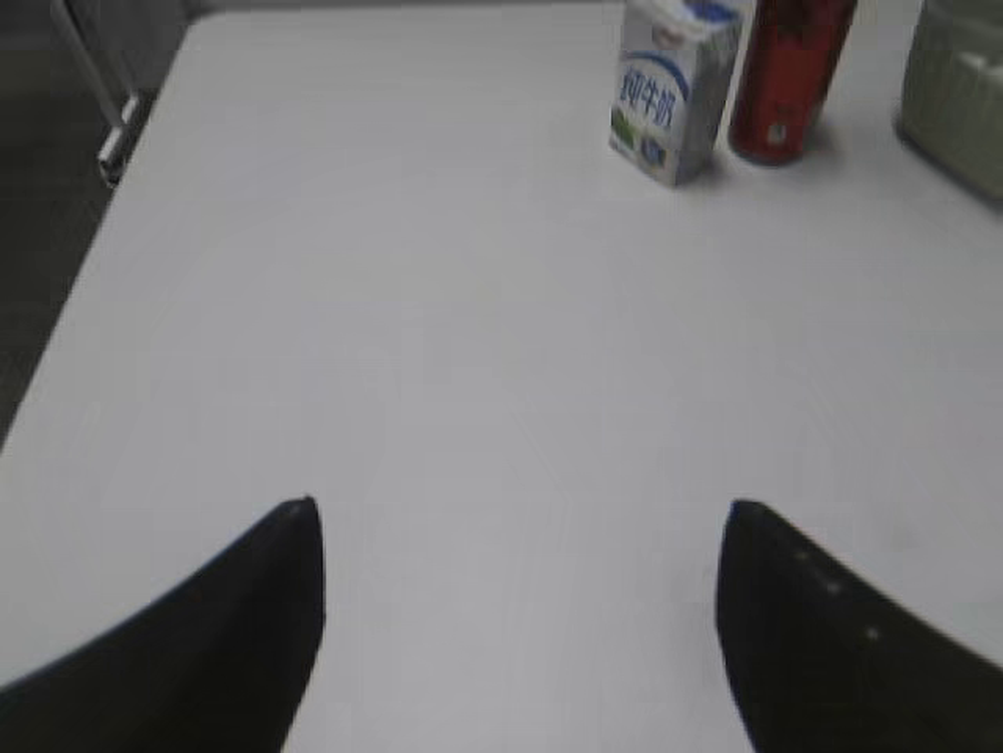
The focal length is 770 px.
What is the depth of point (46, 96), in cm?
173.3
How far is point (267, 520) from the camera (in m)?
0.108
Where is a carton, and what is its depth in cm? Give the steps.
Position in the image: (669, 87)
Edges: (617, 83), (726, 97)
Apparent span = √((726 − 617)² + (97 − 83)²) = 110 px
Real span ≈ 6.9 cm
Depth = focal length × real span ÷ apparent span = 770 × 6.9 ÷ 110 = 48.3 cm
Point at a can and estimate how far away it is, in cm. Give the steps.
Position in the image: (787, 79)
Edges: (742, 67), (828, 87)
Apparent span = √((828 − 742)² + (87 − 67)²) = 88 px
Real span ≈ 5.3 cm
Depth = focal length × real span ÷ apparent span = 770 × 5.3 ÷ 88 = 46.4 cm
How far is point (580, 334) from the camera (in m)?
0.430
